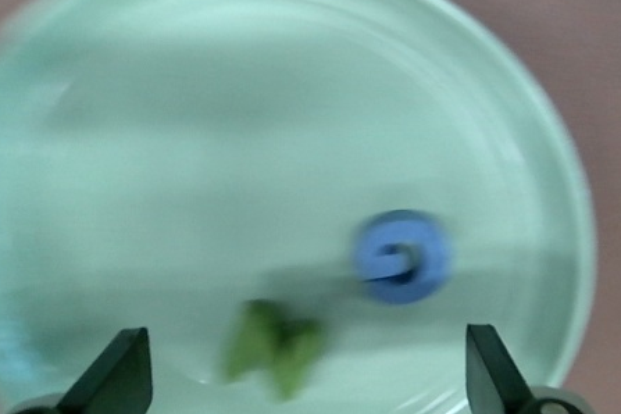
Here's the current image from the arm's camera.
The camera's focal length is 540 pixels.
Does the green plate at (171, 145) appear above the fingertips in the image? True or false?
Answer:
True.
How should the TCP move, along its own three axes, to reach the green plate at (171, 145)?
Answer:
44 millimeters to the left, 57 millimeters up, 14 millimeters forward.
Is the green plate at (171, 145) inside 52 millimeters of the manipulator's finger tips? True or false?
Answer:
False.
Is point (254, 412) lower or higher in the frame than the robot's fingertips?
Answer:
Lower.
